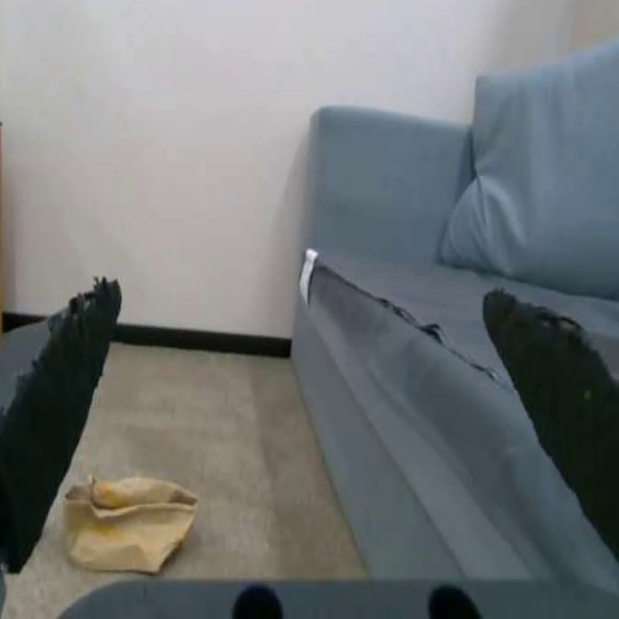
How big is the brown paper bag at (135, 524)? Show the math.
Actual size ~ 17.4 cm
Endpoints: (64, 521), (190, 528)
Apparent size = sqrt((190 - 64)**2 + (528 - 521)**2) = 126 px
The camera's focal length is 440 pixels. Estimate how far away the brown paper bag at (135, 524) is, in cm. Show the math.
Depth = focal length * actual size / apparent size = 440 * 17.4 / 126 = 60.8 cm
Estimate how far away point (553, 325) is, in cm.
9.8
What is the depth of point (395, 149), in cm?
116.4
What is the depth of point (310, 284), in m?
0.974
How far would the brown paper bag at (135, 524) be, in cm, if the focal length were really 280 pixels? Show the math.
Depth = focal length * actual size / apparent size = 280 * 17.4 / 126 = 38.7 cm
